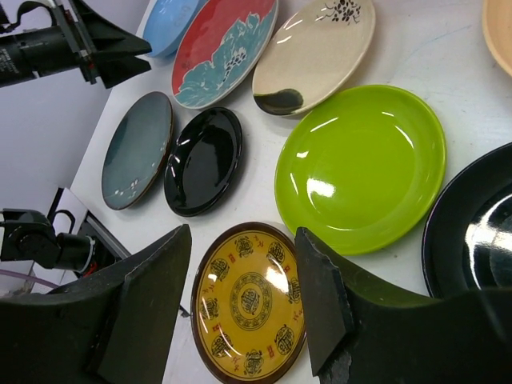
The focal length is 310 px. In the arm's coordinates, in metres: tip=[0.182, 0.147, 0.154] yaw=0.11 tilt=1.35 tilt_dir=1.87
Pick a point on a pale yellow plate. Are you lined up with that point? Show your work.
Pale yellow plate: at (497, 22)
Spot straight below the gripper: (361, 270)
Offset right in the picture ≈ 0.128 m
Offset up in the picture ≈ 0.162 m
Picture right, in the arm's axes = (cos(yaw), sin(yaw)) = (cos(0.11), sin(0.11)) = (0.994, 0.110)
Picture up, in the arm's axes = (-sin(yaw), cos(yaw)) = (-0.110, 0.994)
Move = offset right · picture right + offset up · picture up = 0.128 · (0.994, 0.110) + 0.162 · (-0.110, 0.994) = (0.109, 0.175) m
Goal = tip + move = (0.182, 0.147) + (0.109, 0.175) = (0.291, 0.322) m
Length of the move = √(0.109² + 0.175²) = 0.206 m
Lined up (within 0.02 m)? 0.206 ≥ 0.02, so no
